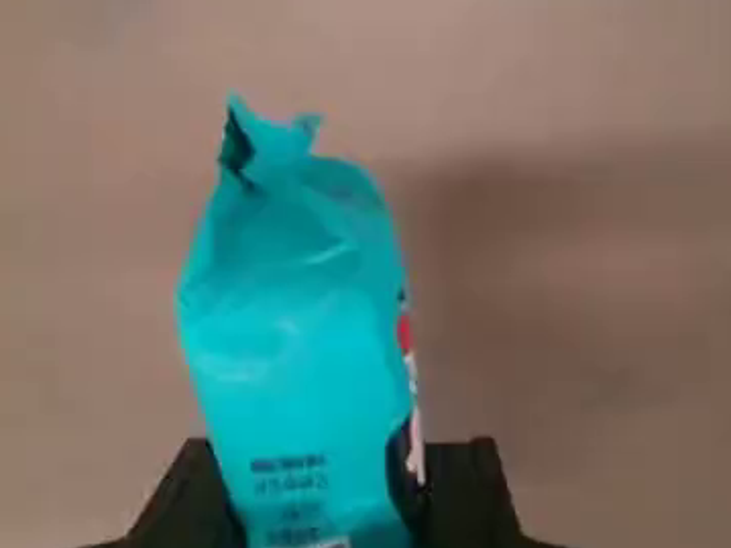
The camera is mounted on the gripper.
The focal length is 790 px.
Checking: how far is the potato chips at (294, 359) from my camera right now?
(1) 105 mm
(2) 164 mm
1
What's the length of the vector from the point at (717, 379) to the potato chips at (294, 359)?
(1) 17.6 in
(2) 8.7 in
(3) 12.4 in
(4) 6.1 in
2
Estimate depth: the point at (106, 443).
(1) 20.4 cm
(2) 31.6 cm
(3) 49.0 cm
2
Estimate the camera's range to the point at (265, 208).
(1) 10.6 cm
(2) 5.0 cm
1
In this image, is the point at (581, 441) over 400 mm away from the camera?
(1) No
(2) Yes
1
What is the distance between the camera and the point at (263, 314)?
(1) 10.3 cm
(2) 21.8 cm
1
